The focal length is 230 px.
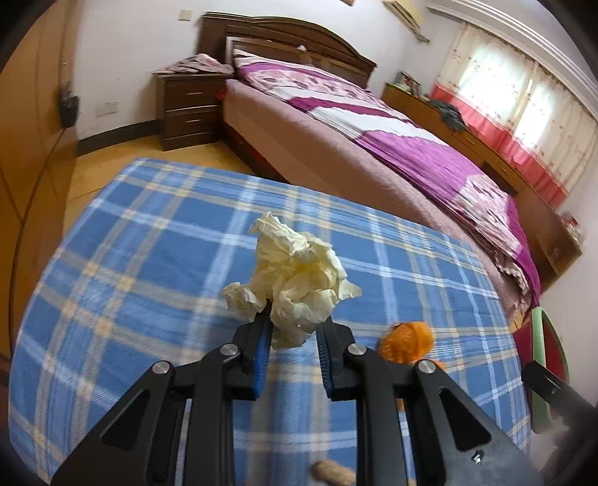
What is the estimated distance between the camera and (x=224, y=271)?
0.167 metres

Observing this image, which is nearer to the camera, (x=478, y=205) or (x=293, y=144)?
(x=478, y=205)

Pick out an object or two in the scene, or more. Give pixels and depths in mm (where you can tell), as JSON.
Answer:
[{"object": "crumpled cream tissue", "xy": [299, 277], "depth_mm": 93}, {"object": "blue plaid tablecloth", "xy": [150, 243], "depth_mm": 161}, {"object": "dark nightstand", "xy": [191, 108], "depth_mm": 1129}, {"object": "peanut", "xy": [333, 473]}, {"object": "orange peel", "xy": [406, 342], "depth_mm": 140}, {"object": "wooden wardrobe", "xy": [34, 150]}]

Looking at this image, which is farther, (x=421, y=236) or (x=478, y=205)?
(x=478, y=205)

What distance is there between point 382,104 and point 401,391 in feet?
8.287

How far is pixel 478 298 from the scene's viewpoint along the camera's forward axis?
0.791 ft

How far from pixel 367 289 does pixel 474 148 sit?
9.886ft

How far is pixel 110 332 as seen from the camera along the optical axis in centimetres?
10.6

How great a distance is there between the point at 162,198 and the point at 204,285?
110mm

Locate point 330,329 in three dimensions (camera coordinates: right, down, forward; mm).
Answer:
(14, 34, 90)

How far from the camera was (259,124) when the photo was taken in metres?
1.045

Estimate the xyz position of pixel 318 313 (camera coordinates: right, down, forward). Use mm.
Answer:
(9, 26, 88)

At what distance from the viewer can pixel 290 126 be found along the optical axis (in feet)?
2.946

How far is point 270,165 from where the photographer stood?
1106 mm

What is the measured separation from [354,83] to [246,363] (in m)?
2.827

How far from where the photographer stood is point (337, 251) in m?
0.218

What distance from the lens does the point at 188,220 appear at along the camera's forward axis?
0.190 metres
